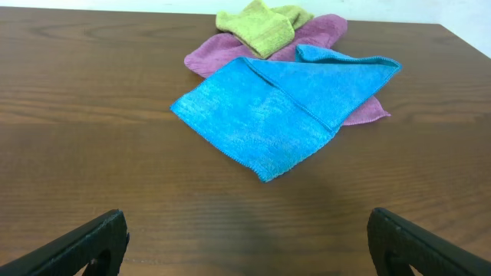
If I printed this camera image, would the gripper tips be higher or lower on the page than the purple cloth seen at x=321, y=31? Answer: lower
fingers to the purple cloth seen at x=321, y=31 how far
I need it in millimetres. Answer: 431
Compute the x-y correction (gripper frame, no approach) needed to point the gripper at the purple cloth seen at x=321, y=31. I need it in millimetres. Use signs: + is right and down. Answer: (+135, -59)
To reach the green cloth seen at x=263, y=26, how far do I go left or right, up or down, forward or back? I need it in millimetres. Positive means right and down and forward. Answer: (+31, -67, +375)
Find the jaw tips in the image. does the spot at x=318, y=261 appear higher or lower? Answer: lower
